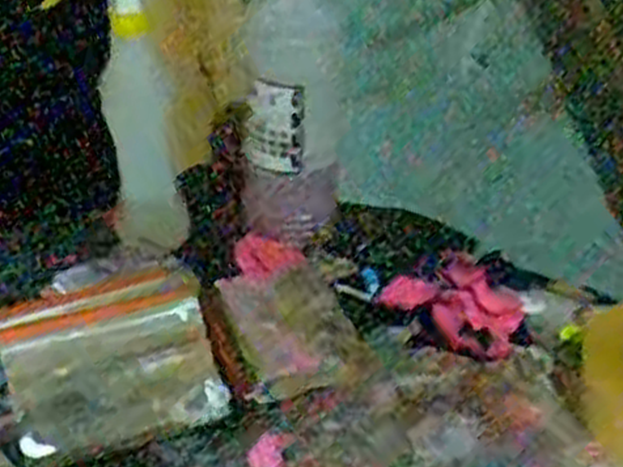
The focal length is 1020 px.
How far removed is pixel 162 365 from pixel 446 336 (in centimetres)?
20.7

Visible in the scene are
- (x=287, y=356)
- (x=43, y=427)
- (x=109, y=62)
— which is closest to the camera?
(x=43, y=427)

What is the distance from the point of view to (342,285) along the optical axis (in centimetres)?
82.3

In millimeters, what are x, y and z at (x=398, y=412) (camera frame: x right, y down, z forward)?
(58, 120, 691)

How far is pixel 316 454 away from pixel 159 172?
0.294 metres

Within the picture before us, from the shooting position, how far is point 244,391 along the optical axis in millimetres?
702

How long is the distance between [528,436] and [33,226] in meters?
0.435

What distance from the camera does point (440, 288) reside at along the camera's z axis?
791 millimetres

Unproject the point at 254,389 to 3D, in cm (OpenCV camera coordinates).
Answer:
(-3.9, 10.7, 70.3)

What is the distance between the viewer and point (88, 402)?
0.661 m

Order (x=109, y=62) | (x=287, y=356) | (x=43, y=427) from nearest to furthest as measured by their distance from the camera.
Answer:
(x=43, y=427) < (x=287, y=356) < (x=109, y=62)

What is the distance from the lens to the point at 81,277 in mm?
830

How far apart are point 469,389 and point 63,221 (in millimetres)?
359

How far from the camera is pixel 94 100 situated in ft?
2.687

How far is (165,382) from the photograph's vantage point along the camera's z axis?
0.677 meters

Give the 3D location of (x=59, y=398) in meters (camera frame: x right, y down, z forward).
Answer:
(-0.164, 0.107, 0.657)

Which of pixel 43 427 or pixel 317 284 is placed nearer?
pixel 43 427

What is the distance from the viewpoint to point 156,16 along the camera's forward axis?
0.971 meters

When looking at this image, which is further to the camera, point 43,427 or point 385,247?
point 385,247

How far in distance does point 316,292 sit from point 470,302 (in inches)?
4.52

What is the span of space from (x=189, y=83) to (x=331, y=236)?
0.835 ft

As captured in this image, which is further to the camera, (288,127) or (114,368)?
(288,127)

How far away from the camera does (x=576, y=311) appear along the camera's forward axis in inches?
31.06
